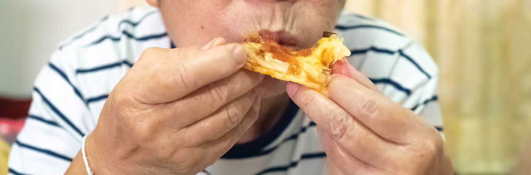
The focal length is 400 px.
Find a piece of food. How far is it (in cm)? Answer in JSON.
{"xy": [295, 60], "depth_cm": 32.7}
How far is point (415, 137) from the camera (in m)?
0.303
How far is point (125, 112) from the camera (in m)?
0.296
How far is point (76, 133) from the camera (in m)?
0.481
